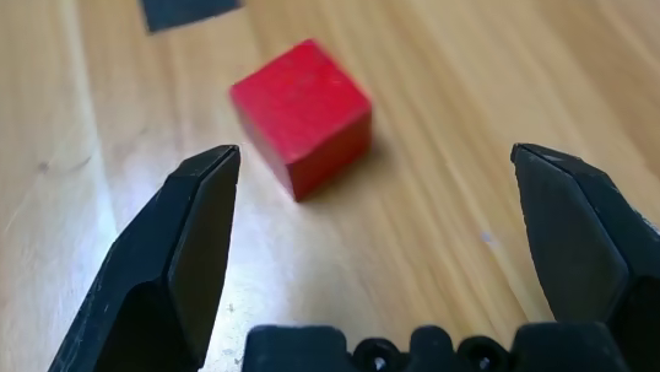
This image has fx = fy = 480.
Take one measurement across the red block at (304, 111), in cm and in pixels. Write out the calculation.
Physical size: about 5.2 cm
Edges: (270, 62), (343, 168)
Size in the image = sqrt((343 - 270)^2 + (168 - 62)^2) = 129 px
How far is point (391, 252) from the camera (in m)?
0.187
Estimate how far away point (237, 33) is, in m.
0.233
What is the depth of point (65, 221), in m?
0.193
